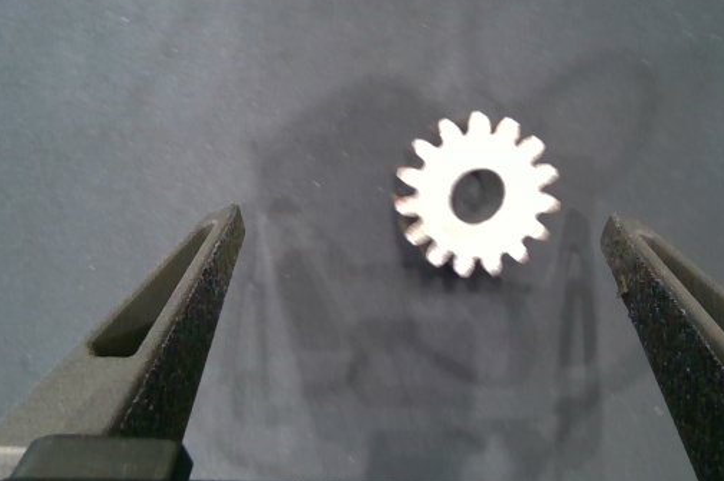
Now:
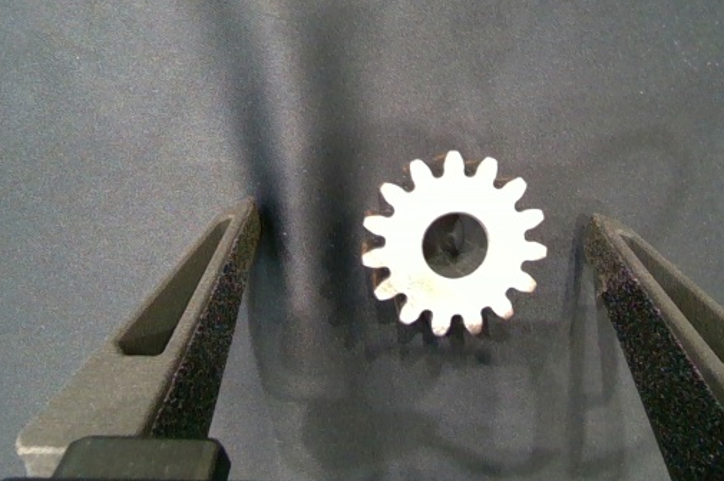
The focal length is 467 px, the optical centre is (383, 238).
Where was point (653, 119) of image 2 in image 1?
[653, 86]
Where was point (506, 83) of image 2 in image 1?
[520, 50]
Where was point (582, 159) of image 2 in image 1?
[587, 121]
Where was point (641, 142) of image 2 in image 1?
[641, 107]
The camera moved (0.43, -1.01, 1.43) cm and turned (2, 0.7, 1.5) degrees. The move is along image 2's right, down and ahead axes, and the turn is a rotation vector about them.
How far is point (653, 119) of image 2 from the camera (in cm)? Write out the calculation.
Same point in image 1: (653, 86)
Lens distortion: small
Without the rotation = (653, 86) rotated by (-2, -0.7, -1.5) degrees = (639, 98)
Shift in y = 98 − 119 = -21 px
Pixels from centre = 98 − 238 = -140 px
Depth = (focal length × move down − pixels from centre × move ahead) / shift = (467 × (-1.01) − (-140) × 1.43) / (-21) = (-471.67 − (-200.2)) / (-21) = -271.47 / (-21) = 12.9 cm
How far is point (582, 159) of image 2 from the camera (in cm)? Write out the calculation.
Same point in image 1: (587, 121)
Lens distortion: small
Without the rotation = (587, 121) rotated by (-2, -0.7, -1.5) degrees = (576, 134)
Shift in y = 134 − 159 = -25 px
Pixels from centre = 134 − 238 = -104 px
Depth = (focal length × move down − pixels from centre × move ahead) / shift = (467 × (-1.01) − (-104) × 1.43) / (-25) = (-471.67 − (-148.72)) / (-25) = -322.95 / (-25) = 12.9 cm
